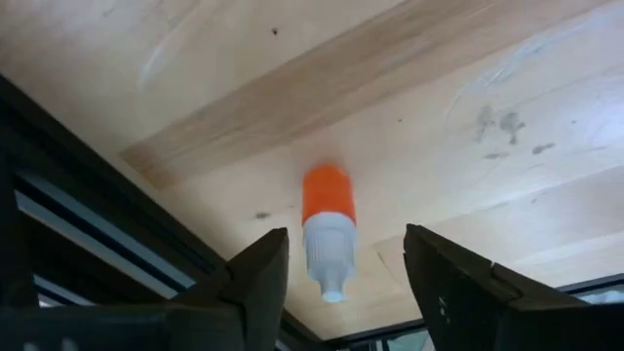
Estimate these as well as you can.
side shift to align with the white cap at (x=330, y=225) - left: 0.2 inches
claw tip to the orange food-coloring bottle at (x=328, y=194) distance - 0.6 inches
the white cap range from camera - 4.1 inches
